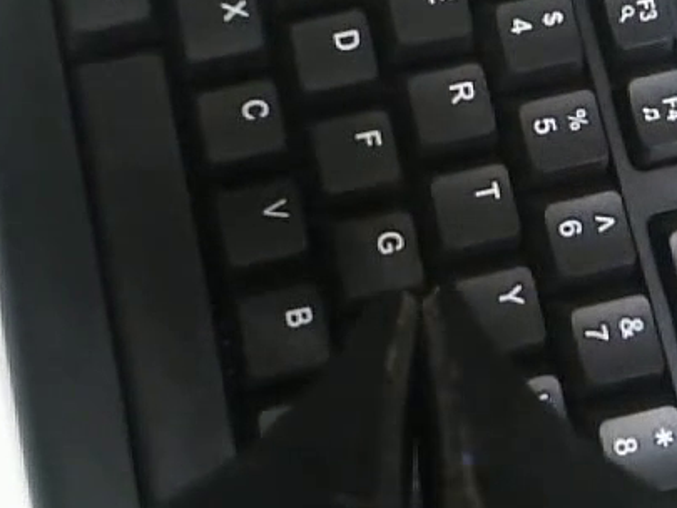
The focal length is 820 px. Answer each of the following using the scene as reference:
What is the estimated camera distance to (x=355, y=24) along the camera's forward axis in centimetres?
14.7

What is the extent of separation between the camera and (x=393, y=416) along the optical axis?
0.084 meters

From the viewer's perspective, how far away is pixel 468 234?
14.5 centimetres

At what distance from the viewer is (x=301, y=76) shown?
5.80 inches

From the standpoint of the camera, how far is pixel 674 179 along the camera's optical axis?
14.6cm

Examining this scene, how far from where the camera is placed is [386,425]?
0.268 feet

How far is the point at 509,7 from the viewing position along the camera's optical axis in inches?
5.73

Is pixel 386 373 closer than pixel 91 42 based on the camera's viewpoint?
Yes

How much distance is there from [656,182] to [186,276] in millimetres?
86

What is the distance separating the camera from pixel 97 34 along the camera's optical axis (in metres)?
0.151

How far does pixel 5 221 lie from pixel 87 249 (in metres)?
0.016

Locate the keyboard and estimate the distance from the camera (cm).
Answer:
(345, 47), 14.8 cm

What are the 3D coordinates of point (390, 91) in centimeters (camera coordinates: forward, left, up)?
(14.9, -0.9, 3.0)

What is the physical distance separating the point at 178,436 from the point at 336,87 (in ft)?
0.218

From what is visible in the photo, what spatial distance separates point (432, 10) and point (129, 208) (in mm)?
65

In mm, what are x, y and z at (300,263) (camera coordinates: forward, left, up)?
(148, 7, -2)

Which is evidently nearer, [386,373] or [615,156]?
[386,373]
